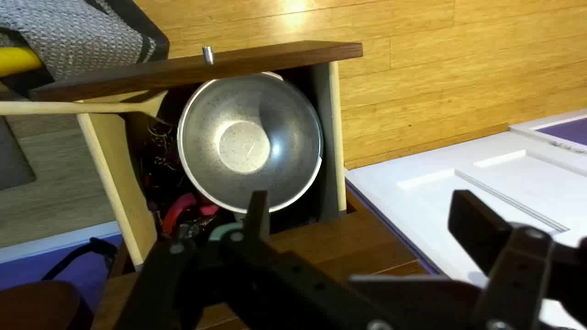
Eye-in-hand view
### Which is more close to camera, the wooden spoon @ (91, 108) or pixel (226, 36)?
the wooden spoon @ (91, 108)

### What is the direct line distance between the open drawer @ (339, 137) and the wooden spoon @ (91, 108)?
approximately 289 millimeters

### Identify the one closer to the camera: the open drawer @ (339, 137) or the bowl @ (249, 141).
the open drawer

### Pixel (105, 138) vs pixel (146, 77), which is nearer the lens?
pixel (146, 77)

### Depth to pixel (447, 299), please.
approximately 88 millimeters

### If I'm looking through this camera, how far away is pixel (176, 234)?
approximately 523 millimeters

